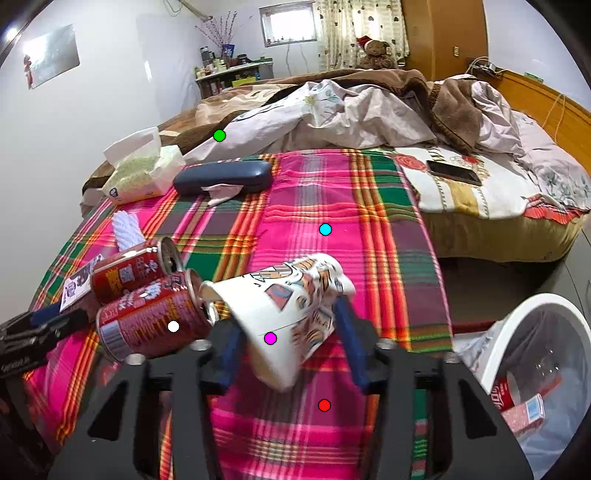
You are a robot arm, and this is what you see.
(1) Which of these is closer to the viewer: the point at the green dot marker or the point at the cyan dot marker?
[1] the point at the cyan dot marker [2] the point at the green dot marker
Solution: 1
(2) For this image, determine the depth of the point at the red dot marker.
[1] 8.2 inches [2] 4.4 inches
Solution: 2
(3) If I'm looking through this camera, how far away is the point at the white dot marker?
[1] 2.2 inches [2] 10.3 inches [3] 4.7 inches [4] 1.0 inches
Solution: 3
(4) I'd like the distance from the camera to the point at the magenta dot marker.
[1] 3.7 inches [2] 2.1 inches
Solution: 1
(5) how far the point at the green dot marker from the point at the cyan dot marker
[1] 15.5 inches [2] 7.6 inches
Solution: 1
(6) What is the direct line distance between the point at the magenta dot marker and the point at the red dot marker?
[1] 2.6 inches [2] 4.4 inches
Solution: 1
